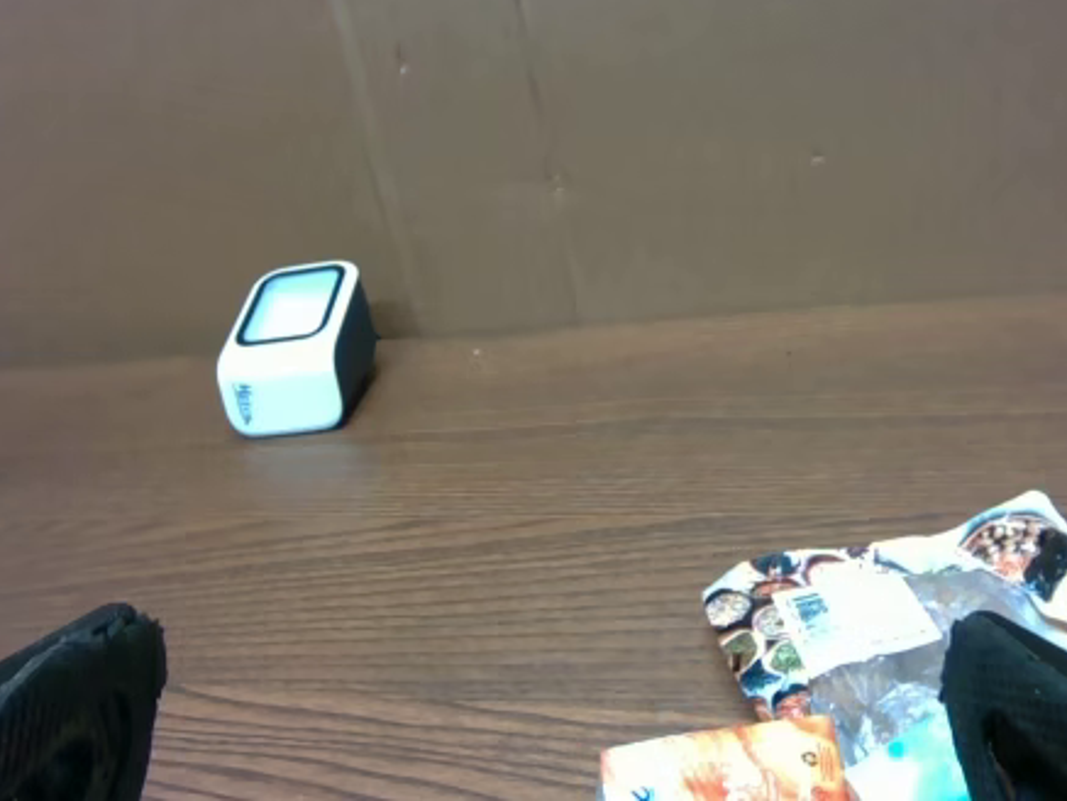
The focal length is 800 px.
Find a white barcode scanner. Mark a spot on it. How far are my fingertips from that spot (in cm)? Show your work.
Where the fingertips would meet: pixel (567, 648), depth: about 9.5 cm
White barcode scanner: pixel (296, 360), depth: about 55.4 cm
Ahead = object depth - fingertip depth = 55.4 - 9.5 = 45.9 cm
Right of the fingertips: about -19.1 cm
Down from the fingertips: about -3.3 cm
Total distance = sqrt(ahead^2 + right^2 + down^2) = sqrt(45.9^2 + (-19.1)^2 + (-3.3)^2) = 49.8 cm
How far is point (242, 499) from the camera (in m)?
0.502
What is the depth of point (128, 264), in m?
0.754
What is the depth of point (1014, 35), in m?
0.509
